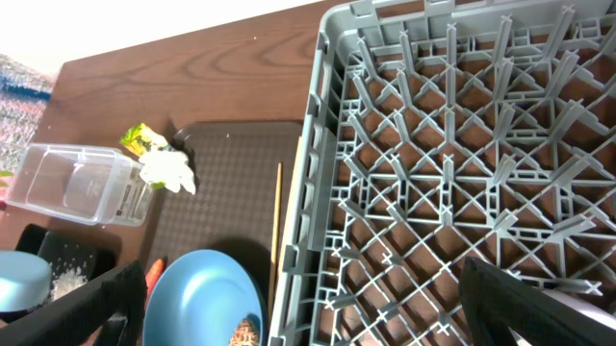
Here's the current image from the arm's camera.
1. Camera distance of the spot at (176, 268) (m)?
~0.470 meters
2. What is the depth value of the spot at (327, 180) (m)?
~0.425 meters
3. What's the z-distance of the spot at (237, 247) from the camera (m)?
~0.484 meters
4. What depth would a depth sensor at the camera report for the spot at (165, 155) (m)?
~0.554 meters
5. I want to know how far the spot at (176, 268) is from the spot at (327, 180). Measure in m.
~0.266 meters
